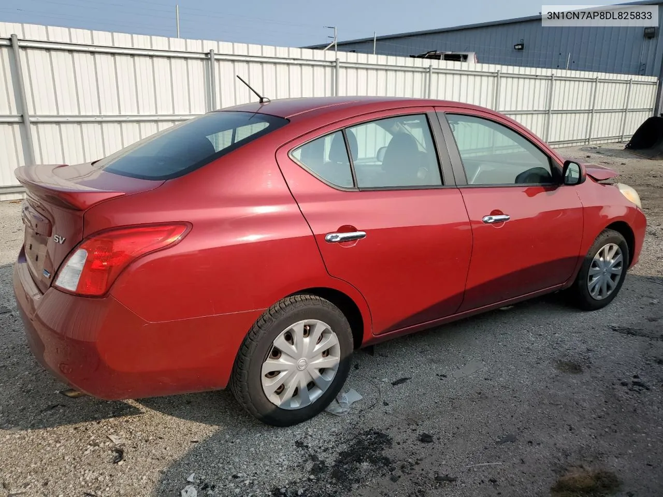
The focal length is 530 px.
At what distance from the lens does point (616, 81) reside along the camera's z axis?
20.5 meters

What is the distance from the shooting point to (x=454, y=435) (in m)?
2.70

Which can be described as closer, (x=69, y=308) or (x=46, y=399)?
(x=69, y=308)

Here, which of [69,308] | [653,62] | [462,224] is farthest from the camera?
[653,62]

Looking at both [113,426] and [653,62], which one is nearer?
[113,426]

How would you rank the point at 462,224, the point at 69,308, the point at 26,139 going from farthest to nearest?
1. the point at 26,139
2. the point at 462,224
3. the point at 69,308

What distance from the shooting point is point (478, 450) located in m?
2.58

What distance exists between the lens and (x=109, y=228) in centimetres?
218

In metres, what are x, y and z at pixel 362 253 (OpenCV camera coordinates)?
(0.16, 0.03, 2.77)

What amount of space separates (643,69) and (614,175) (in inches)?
946

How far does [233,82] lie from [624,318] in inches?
337

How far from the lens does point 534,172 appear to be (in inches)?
146

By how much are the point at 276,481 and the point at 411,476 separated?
60 centimetres

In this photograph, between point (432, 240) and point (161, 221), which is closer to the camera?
point (161, 221)

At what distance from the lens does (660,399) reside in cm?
303

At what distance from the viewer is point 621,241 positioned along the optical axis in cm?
429

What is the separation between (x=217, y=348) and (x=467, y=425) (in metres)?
1.36

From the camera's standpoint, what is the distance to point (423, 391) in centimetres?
314

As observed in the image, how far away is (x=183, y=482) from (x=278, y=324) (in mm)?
805

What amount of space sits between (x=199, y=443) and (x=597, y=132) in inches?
858

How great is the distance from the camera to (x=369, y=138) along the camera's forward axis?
3078 millimetres

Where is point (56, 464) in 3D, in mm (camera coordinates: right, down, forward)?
(-1259, 988, 2445)

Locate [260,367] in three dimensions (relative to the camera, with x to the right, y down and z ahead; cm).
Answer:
(-34, 57, 256)
